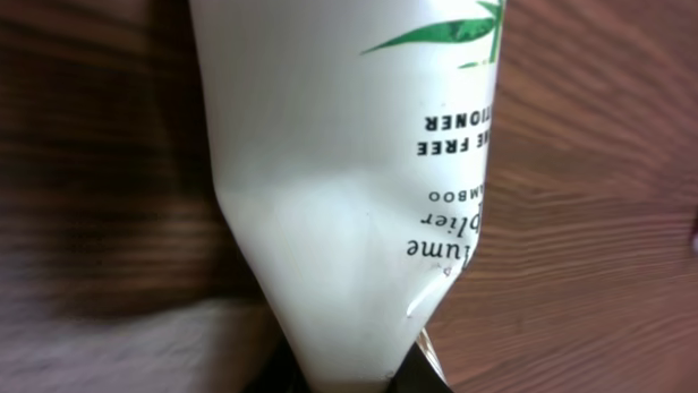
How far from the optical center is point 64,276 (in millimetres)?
80

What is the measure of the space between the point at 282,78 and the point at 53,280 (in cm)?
6.8

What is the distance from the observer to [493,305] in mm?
168

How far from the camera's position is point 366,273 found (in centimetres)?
6.7

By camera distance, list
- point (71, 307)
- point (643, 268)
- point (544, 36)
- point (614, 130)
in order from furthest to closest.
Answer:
point (643, 268), point (614, 130), point (544, 36), point (71, 307)

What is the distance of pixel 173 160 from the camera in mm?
84

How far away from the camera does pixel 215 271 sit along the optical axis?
97mm

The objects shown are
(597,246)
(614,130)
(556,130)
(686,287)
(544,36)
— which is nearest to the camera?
(544,36)

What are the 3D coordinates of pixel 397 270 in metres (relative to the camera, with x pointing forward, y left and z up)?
(0.067, -0.009, -0.013)

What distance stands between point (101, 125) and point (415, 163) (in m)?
0.07

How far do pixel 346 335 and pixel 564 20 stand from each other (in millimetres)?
141

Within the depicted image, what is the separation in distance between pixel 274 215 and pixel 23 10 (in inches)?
2.29

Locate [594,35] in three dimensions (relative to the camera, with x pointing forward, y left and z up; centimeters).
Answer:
(14.8, -9.9, 6.5)

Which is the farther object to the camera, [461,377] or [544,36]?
[461,377]

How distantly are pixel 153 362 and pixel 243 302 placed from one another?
0.03 metres

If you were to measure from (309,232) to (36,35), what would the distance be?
0.06 m

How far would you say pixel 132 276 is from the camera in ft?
0.29

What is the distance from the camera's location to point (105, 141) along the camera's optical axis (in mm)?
76

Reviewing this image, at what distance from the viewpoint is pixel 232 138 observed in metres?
0.07

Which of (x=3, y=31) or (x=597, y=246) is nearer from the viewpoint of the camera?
(x=3, y=31)

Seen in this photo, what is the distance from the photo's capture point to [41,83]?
6.8 centimetres

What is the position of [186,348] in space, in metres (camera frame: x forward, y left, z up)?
(0.099, 0.044, -0.041)

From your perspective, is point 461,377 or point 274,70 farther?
point 461,377
